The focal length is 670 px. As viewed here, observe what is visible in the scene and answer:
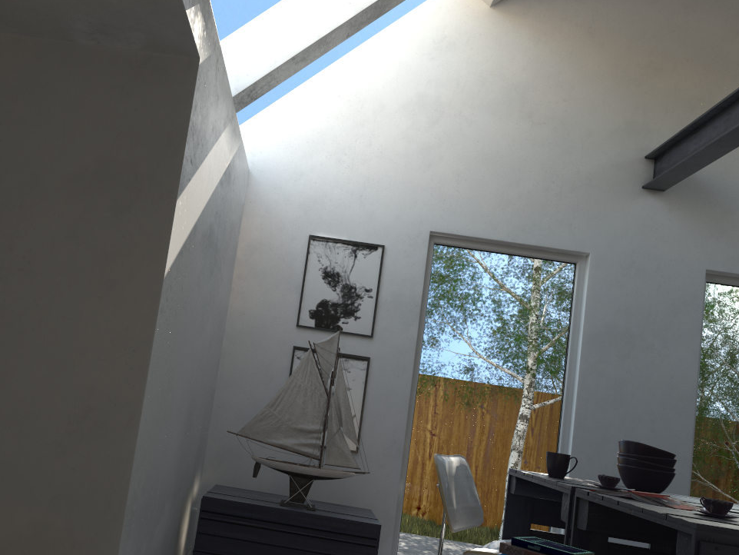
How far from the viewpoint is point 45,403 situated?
85.6 inches

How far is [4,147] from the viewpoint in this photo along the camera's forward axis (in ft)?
7.65

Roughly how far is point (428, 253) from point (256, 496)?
72.5 inches

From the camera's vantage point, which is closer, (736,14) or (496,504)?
(496,504)

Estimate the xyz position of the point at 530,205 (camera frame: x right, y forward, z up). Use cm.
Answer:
(99, 439, 44)

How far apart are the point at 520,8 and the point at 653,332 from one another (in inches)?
86.7

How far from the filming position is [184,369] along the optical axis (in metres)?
2.89

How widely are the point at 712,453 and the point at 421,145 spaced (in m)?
2.55

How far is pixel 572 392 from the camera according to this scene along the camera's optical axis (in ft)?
13.9

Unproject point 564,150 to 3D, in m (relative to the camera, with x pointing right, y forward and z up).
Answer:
(1.21, 4.48, 0.78)

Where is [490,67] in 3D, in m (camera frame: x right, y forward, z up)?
(0.77, 4.54, 1.33)

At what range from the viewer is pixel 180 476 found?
10.2ft

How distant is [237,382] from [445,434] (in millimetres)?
1309

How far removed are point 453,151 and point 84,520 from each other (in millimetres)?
3175

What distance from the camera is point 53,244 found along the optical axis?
7.48 feet

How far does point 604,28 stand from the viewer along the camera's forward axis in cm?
466

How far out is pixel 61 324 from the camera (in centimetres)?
223

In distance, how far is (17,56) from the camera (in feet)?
7.88

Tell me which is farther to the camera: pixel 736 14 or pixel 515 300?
pixel 736 14

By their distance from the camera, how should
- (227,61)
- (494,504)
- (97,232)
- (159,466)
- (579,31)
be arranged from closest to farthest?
1. (97,232)
2. (159,466)
3. (227,61)
4. (494,504)
5. (579,31)

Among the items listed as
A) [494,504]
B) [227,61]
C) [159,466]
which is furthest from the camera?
[494,504]

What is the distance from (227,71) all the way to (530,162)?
80.7 inches

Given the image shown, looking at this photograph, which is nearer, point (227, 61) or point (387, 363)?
point (227, 61)
